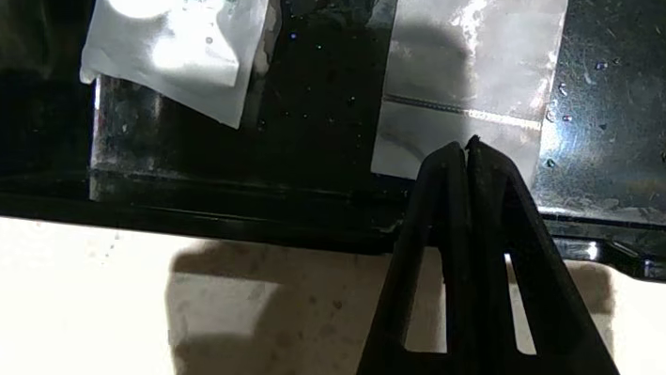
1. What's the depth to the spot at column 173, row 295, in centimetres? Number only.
16.6
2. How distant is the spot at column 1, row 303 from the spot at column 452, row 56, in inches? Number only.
5.2
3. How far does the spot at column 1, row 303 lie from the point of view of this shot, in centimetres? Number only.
17.2
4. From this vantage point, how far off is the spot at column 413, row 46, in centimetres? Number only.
14.9
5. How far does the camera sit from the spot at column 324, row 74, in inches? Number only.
6.1
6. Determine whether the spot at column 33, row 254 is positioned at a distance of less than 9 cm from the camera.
No
